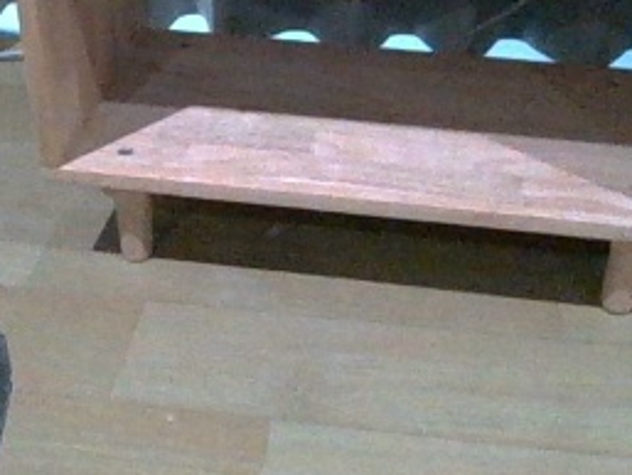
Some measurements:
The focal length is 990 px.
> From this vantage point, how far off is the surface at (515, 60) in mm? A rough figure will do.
1012
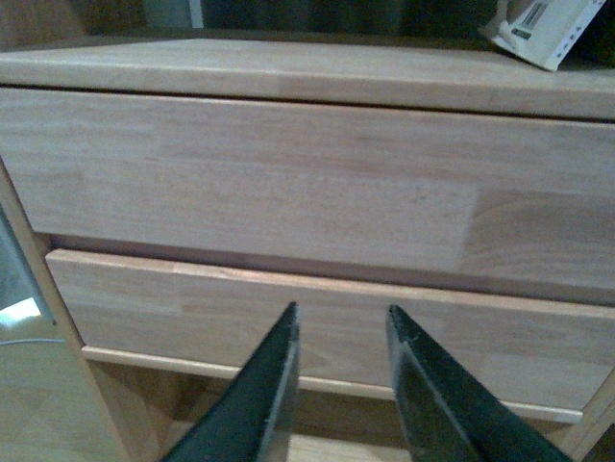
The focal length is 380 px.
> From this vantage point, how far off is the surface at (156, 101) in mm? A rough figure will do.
273
